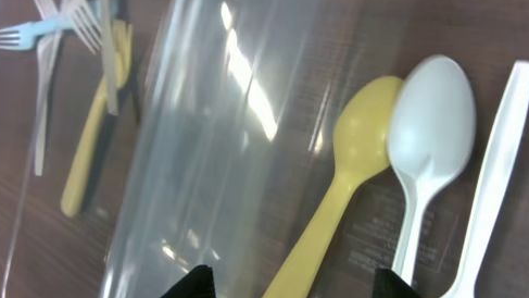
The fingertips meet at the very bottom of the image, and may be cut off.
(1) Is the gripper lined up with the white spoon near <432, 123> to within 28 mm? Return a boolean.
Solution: false
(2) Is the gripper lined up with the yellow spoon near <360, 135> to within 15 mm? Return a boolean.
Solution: false
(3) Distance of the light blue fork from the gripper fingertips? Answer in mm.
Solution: 383 mm
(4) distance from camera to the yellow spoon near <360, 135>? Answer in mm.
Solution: 177 mm
